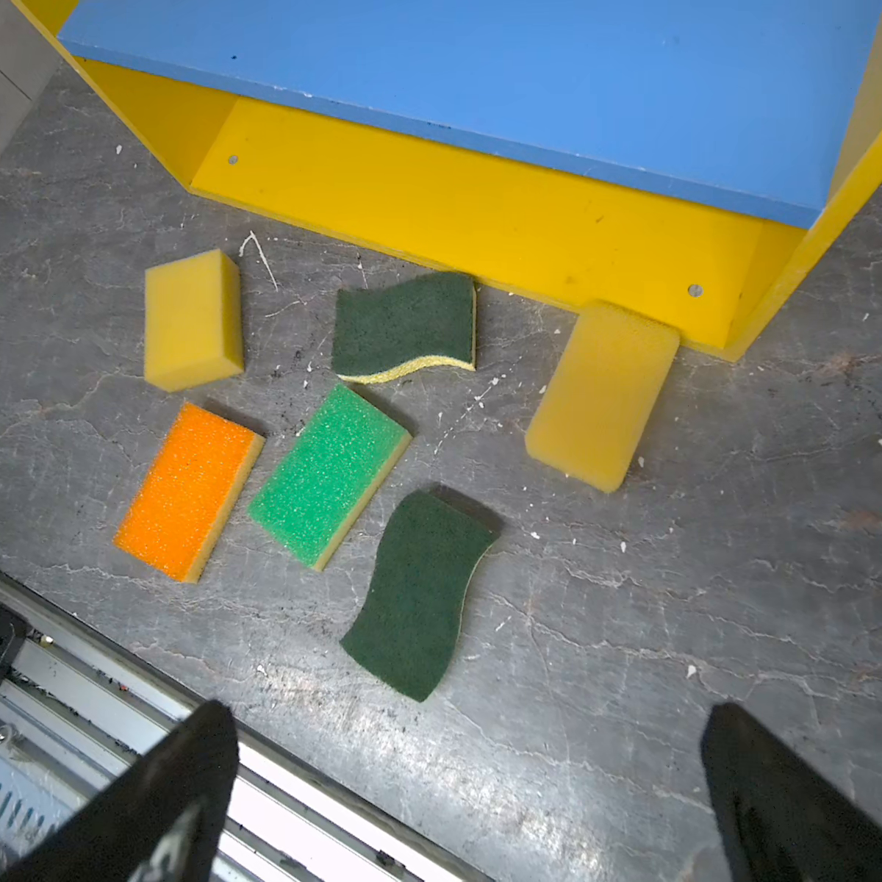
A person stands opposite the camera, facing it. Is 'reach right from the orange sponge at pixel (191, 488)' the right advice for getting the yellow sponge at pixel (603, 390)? no
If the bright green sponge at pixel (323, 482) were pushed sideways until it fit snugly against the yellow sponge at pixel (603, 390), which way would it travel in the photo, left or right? right
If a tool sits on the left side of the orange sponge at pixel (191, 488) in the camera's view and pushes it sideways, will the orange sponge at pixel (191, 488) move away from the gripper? no
